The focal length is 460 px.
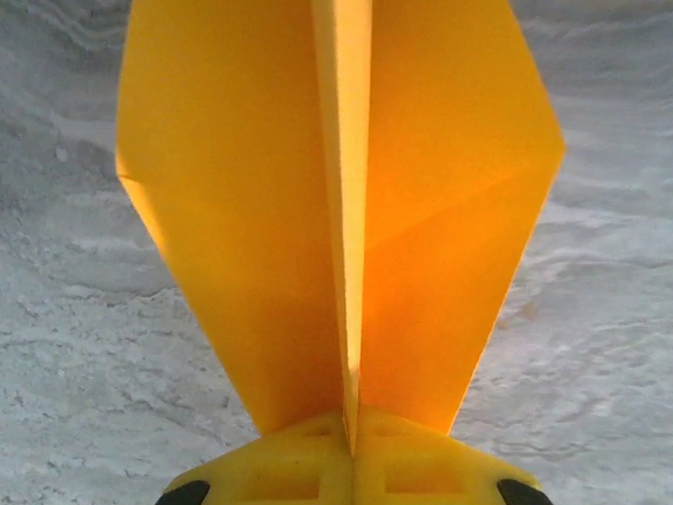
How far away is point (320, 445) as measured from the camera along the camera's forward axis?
0.240 feet

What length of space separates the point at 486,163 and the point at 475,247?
15mm

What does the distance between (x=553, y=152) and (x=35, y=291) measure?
11.1 cm

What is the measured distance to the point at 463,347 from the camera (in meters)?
0.089

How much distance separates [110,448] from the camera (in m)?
0.113

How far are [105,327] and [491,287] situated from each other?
0.087m

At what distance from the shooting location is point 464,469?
0.214ft

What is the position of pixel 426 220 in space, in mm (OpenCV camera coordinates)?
(16, -6, 80)

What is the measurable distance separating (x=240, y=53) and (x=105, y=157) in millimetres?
47

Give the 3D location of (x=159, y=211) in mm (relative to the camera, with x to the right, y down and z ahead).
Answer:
(-29, -7, 77)

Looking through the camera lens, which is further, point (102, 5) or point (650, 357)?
point (650, 357)

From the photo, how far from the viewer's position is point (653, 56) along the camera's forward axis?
0.110 metres

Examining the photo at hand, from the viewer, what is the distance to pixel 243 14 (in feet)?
0.237

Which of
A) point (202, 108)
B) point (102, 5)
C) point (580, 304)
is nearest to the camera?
point (202, 108)

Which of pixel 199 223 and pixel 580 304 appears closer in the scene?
pixel 199 223

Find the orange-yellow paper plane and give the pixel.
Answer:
[338,177]

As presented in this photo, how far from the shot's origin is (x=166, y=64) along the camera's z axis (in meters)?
0.073

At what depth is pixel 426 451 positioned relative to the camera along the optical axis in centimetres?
7.1
